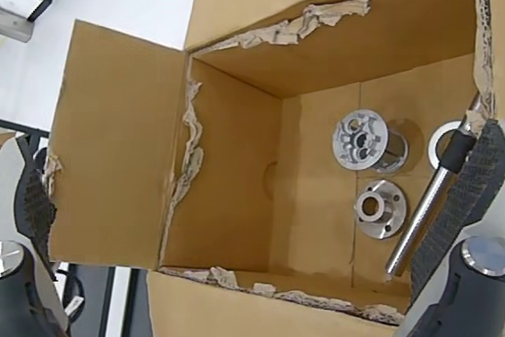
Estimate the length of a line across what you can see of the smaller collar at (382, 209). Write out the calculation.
Real span ≈ 5.3 cm
Endpoints: (358, 223), (406, 197)
Span in pixels = √((406 − 358)² + (223 − 197)²) = 55 px
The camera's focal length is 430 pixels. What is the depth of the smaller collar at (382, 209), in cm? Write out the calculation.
Distance = focal length × real span / span in pixels = 430 × 5.3 / 55 = 41.4 cm
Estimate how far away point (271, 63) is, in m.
0.45
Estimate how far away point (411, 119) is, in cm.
42.4
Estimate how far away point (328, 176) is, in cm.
48.3
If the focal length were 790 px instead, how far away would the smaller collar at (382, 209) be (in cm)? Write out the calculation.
Distance = focal length × real span / span in pixels = 790 × 5.3 / 55 = 76.1 cm
